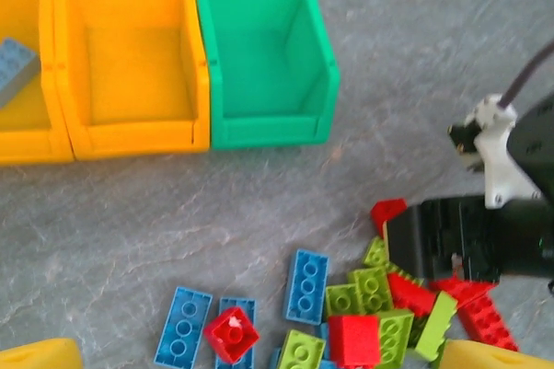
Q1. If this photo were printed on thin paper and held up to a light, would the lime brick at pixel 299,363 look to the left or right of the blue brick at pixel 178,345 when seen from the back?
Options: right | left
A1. left

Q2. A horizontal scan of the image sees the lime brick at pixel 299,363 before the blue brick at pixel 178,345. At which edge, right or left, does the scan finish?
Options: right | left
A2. left

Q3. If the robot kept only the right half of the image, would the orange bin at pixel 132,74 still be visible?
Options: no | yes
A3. no

